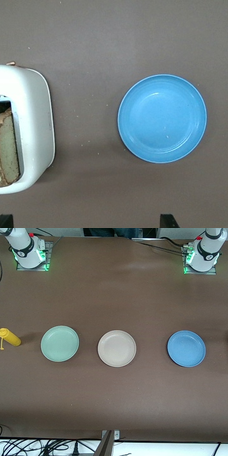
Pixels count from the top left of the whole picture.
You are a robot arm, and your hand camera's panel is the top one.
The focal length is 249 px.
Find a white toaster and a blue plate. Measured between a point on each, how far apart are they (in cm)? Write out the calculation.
White toaster: pixel (34, 110), depth ≈ 43.3 cm
Blue plate: pixel (162, 118), depth ≈ 56.4 cm
Gap in the image plane ≈ 25.4 cm
Depth gap = 56.4 - 43.3 = 13.1 cm
Total distance = √(gap in the image plane² + depth gap²) = √(25.4² + 13.1²) = 28.6 cm
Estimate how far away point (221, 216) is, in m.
0.603
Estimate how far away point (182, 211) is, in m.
0.602
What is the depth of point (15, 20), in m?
0.541
